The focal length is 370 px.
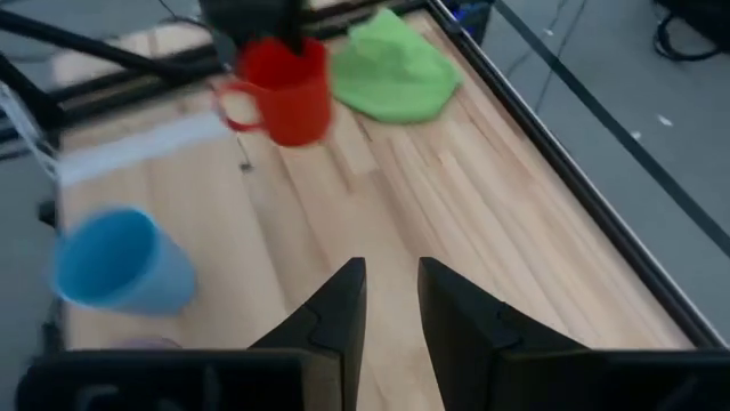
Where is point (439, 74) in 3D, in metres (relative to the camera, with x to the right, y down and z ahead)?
(0.139, -0.245, 0.682)

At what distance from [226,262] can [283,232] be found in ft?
0.58

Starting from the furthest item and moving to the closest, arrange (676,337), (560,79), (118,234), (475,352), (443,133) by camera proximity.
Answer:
(560,79) → (443,133) → (676,337) → (118,234) → (475,352)

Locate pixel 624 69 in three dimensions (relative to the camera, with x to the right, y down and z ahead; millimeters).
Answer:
(1364, -727, 1920)

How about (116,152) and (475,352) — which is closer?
(475,352)

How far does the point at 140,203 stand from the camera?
411 millimetres

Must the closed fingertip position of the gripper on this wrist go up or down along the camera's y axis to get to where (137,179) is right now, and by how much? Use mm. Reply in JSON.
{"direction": "up", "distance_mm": 51}

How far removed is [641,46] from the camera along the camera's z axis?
198.9 centimetres

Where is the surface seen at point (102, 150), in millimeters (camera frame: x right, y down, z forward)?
(-316, -69, 441)

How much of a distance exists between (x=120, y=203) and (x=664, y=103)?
7.571 feet

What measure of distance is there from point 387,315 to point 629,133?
5.945 ft

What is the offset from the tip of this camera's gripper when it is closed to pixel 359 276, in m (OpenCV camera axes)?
(-0.012, -0.002, -0.019)

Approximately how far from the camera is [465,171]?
1.970 feet

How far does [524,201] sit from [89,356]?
607 millimetres

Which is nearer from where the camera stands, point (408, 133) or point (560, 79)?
point (408, 133)

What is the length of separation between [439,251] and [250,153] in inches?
13.72

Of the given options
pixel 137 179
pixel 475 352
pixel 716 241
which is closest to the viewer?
pixel 475 352

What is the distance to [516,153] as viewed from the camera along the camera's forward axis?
0.62 metres

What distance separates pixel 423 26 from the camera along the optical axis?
2.499ft

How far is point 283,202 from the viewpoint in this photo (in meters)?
0.58

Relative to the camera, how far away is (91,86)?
0.66m

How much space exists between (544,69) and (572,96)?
21.8 centimetres

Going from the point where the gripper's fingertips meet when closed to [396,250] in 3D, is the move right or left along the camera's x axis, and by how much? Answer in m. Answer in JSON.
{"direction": "right", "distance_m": 0.036}

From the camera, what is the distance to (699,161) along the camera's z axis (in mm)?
1658

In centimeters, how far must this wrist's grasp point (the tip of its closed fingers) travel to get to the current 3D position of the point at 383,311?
40.9

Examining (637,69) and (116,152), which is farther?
(637,69)

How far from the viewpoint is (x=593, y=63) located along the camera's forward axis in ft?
6.37
